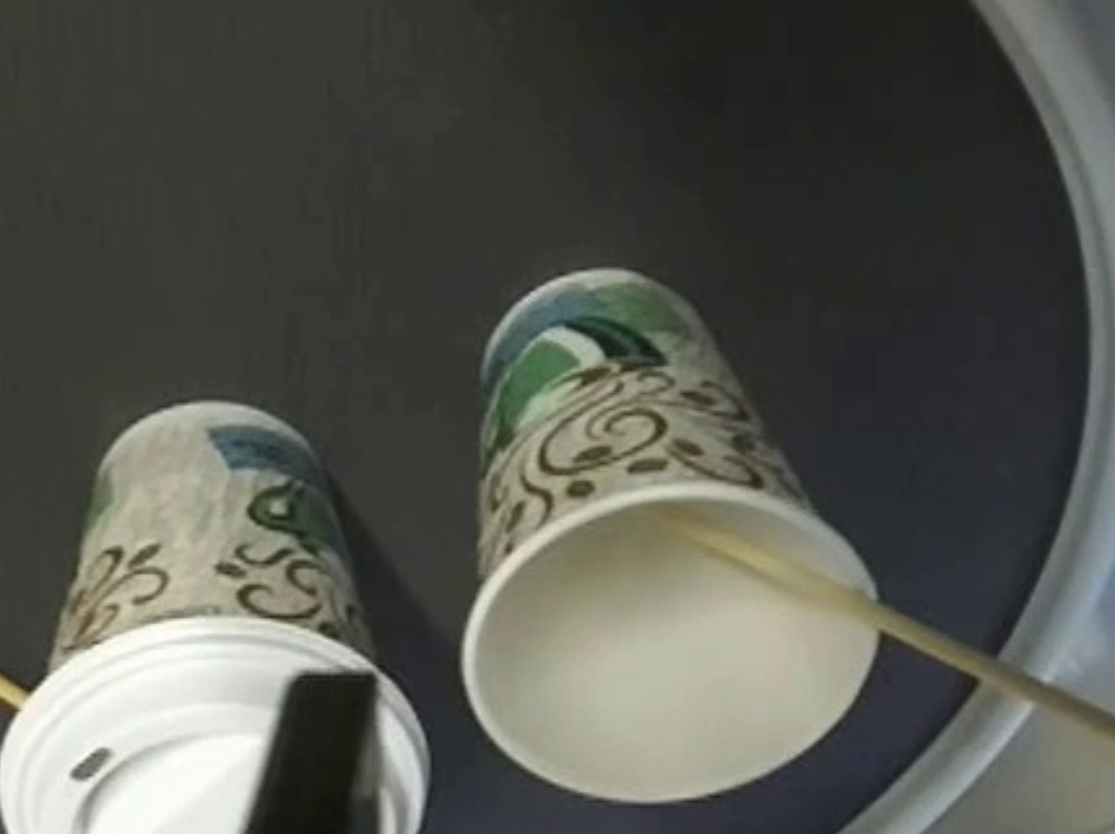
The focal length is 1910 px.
1. What's the cup at pixel [661, 676]'s width?
Width-wise, the cup at pixel [661, 676] comes in at 8.0cm.
2. The cup at pixel [661, 676] length?
The overall length of the cup at pixel [661, 676] works out to 12.1cm.
3. the depth at the cup at pixel [661, 676]?
From the lens, the cup at pixel [661, 676] is about 42.8cm away.
